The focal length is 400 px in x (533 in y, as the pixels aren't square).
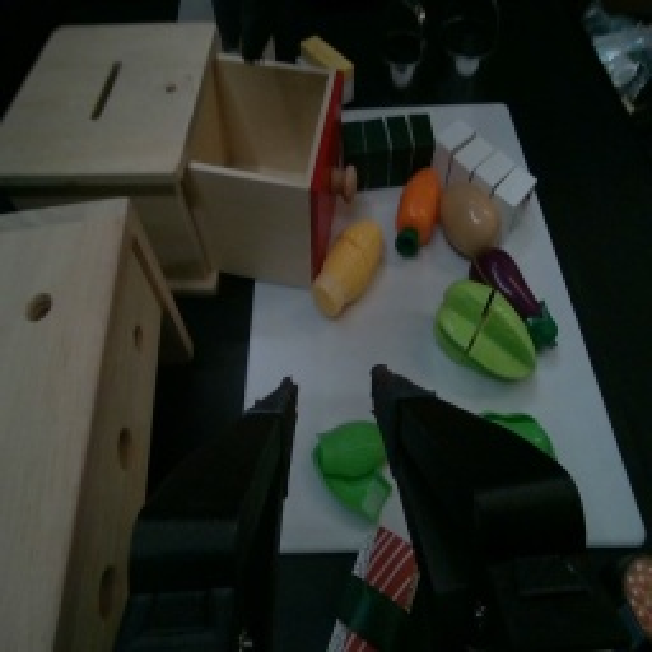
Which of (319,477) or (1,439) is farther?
(319,477)

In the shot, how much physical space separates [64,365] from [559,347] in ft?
1.08

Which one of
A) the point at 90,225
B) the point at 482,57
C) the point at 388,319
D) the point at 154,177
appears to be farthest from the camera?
the point at 482,57

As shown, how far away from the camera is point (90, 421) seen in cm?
17.5

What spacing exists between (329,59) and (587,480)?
409mm

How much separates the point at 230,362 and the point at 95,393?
140 millimetres

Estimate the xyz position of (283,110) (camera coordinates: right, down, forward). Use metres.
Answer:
(-0.040, -0.149, 0.363)

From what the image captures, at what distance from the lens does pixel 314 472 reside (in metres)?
0.28

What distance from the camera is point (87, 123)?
292mm

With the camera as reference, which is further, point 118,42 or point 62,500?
point 118,42

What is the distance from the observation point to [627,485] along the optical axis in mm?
268

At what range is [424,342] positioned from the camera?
1.038 ft

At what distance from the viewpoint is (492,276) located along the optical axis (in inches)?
12.13

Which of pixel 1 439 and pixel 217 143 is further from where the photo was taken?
pixel 217 143

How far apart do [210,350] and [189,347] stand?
16 millimetres

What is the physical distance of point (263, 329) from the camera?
0.33 metres

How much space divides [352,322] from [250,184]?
4.46 inches

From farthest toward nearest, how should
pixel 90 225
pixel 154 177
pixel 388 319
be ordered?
pixel 388 319 > pixel 154 177 > pixel 90 225

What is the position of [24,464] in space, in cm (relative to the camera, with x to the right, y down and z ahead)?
(-12.8, 4.3, 16.7)

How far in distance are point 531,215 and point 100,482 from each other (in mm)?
373

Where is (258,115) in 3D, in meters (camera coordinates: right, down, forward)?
(-0.064, -0.149, 0.370)

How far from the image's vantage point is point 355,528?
26.3 cm

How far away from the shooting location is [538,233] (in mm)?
360
